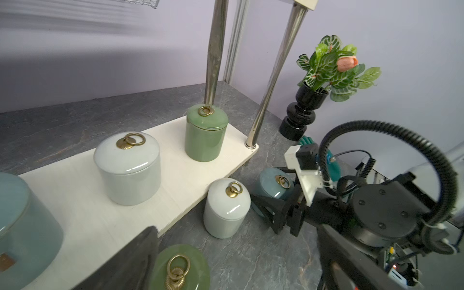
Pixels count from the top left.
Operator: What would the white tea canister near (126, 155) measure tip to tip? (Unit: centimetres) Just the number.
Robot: 9.8
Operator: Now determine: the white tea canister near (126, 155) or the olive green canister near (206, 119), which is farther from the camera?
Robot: olive green canister
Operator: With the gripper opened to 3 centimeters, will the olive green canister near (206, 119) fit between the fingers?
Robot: no
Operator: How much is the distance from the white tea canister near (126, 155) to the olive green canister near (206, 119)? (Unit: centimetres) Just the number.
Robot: 13.6
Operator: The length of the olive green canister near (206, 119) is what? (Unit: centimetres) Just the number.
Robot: 10.7
